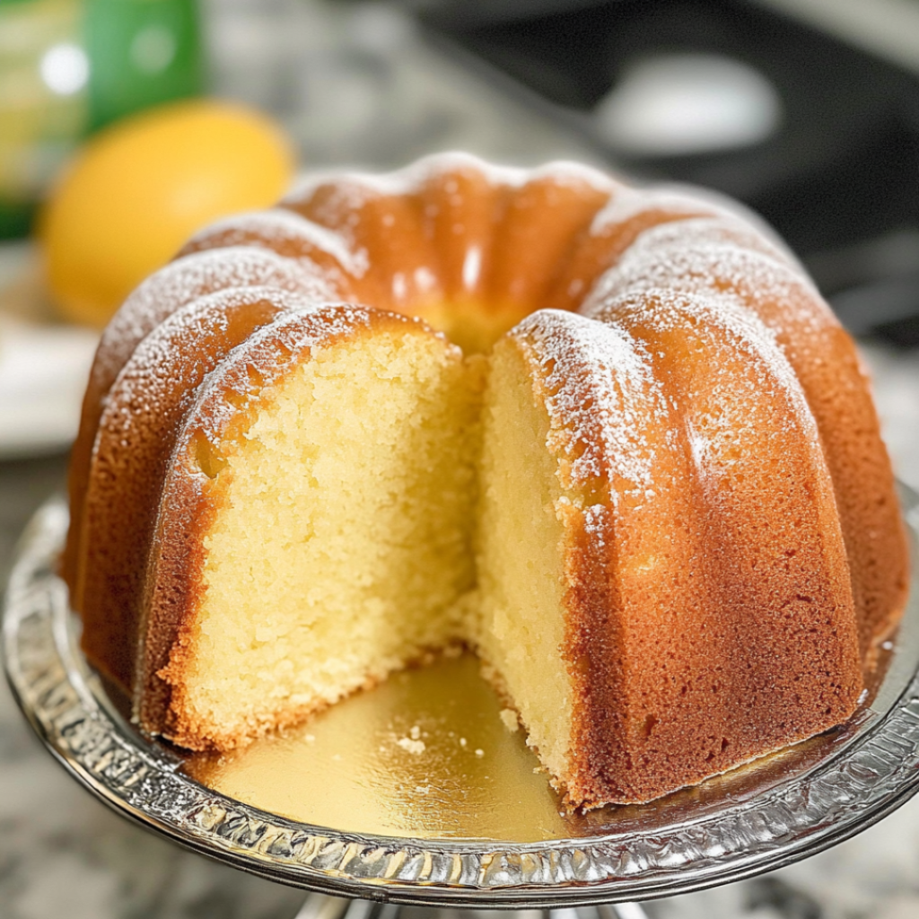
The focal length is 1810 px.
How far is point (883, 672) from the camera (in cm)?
46.4
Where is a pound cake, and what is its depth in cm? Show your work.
Pixel: (486, 476)
Opposite edges: (81, 437), (897, 508)
Apparent size = √((897 - 81)² + (508 - 437)²) = 819 px
Real size ≈ 21.0 cm
Distance from the camera = focal length · real size / apparent size = 1810 · 21.0 / 819 = 46.4 cm
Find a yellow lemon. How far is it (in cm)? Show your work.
Pixel: (154, 196)
Opposite edges: (48, 273), (265, 117)
Apparent size = √((265 - 48)² + (273 - 117)²) = 267 px
Real size ≈ 10.3 cm
Distance from the camera = focal length · real size / apparent size = 1810 · 10.3 / 267 = 69.8 cm
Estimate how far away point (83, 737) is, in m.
0.45
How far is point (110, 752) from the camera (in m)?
0.44
